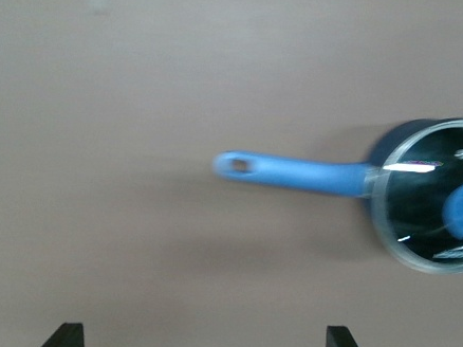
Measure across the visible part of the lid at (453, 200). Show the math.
Actual size ≈ 17.0 cm
Opposite edges: (453, 120), (453, 271)
Size in the image = 271 - 120 = 151 px
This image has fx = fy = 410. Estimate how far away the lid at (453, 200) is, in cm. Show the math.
Depth = focal length × actual size / size in the image = 410 × 17.0 / 151 = 46.2 cm
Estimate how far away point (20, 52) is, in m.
0.491
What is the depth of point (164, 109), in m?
0.506
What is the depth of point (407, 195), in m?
0.451
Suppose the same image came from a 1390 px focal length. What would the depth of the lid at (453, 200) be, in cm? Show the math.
Depth = focal length × actual size / size in the image = 1390 × 17.0 / 151 = 156.5 cm
